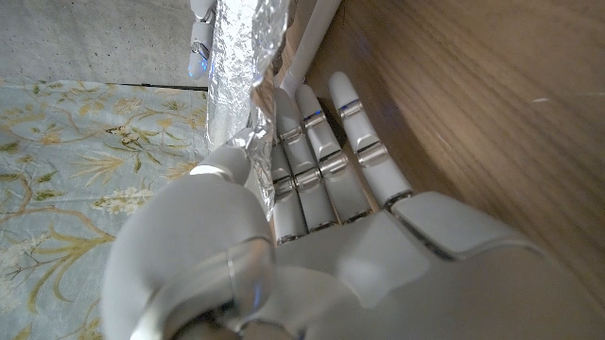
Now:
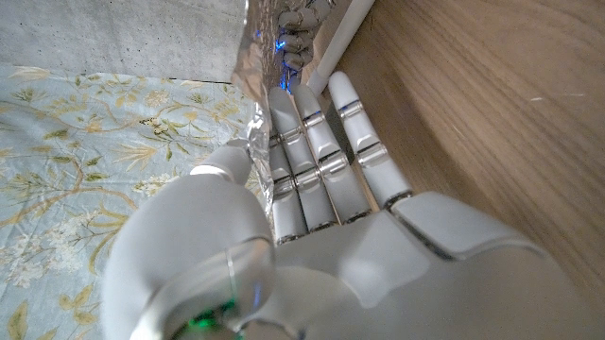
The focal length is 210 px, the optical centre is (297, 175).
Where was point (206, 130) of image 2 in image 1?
[181, 138]
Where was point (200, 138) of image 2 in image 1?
[175, 146]
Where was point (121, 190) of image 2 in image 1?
[77, 208]
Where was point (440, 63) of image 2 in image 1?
[419, 59]
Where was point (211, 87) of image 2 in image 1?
[188, 94]
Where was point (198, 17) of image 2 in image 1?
[171, 18]
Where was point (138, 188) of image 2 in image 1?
[98, 205]
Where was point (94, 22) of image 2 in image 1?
[55, 24]
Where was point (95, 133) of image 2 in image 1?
[52, 145]
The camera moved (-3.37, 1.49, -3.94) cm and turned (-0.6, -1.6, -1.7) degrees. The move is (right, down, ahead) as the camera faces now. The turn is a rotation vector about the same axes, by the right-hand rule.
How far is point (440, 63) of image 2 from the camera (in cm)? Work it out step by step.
Match in image 1: (419, 59)
Lens distortion: small, but non-square pixels can throw off triangulation
Depth by eye ≈ 21.2 cm
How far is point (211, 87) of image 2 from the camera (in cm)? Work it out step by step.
Match in image 1: (188, 94)
Lens distortion: small, but non-square pixels can throw off triangulation
Depth by eye ≈ 81.9 cm
